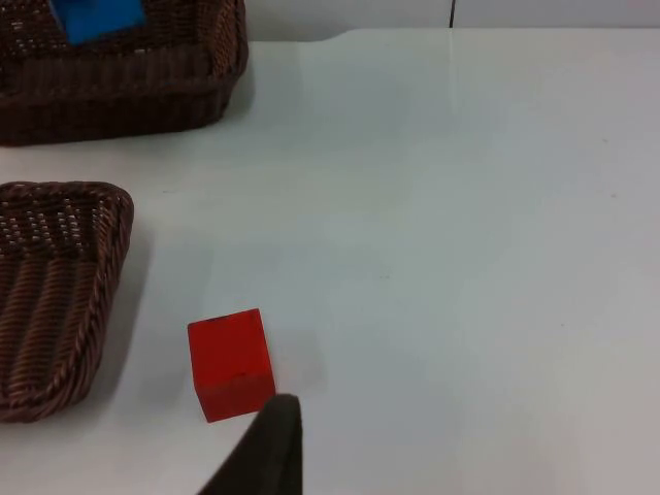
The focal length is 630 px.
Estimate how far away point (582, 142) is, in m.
0.59
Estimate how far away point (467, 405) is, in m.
0.42
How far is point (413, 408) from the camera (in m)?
0.42
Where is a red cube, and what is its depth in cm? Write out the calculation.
Position in the image: (232, 373)
Edge pixels: (220, 317), (241, 414)
Size in the image = √((241 − 220)² + (414 − 317)²) = 99 px
Actual size ≈ 6.6 cm
Distance from the camera = focal length × actual size / size in the image = 630 × 6.6 / 99 = 42.0 cm
